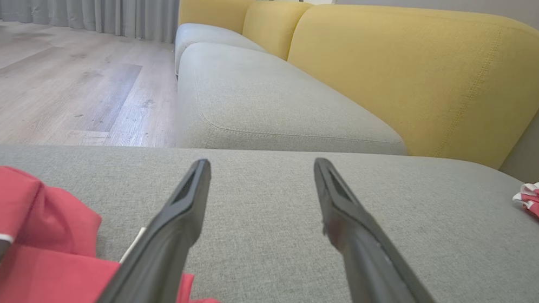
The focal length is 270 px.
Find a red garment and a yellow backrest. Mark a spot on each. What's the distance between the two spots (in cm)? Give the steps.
Red garment: at (6, 229), depth ~ 11.9 cm
Yellow backrest: at (446, 71), depth ~ 65.2 cm
Gap in the image plane ~ 62.8 cm
Depth gap = 65.2 - 11.9 = 53.3 cm
Straight-line distance = sqrt(gap in the image plane**2 + depth gap**2) = sqrt(62.8**2 + 53.3**2) = 82.4 cm
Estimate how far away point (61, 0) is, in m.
2.721
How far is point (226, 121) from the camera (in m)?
0.544
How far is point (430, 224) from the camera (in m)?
0.274
